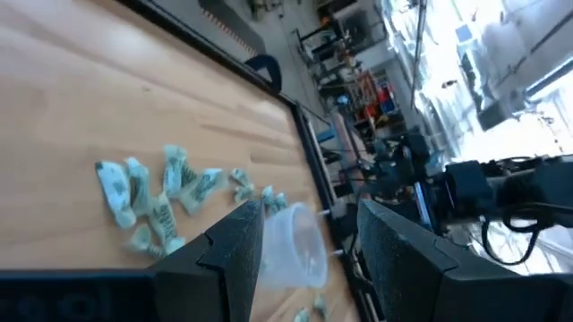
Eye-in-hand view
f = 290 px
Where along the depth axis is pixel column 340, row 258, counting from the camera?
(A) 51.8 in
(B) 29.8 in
B
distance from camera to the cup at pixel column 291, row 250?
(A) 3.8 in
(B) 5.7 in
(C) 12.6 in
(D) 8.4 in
C
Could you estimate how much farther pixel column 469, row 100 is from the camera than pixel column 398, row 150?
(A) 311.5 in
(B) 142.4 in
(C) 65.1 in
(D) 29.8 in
B
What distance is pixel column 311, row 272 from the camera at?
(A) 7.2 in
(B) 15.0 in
B
